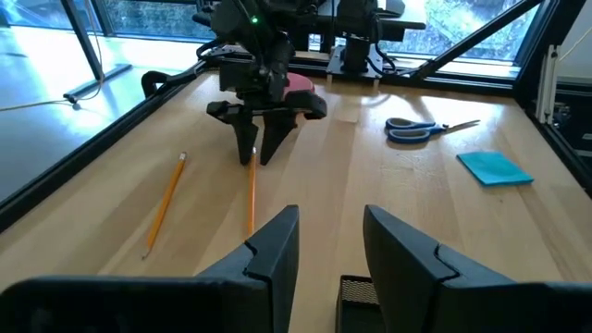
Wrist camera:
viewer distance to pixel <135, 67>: 322.1 centimeters
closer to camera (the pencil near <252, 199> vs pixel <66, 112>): The pencil near <252, 199>
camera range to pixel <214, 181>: 43.2 centimeters
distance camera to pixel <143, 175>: 44.0 centimeters
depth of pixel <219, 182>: 43.0 centimeters
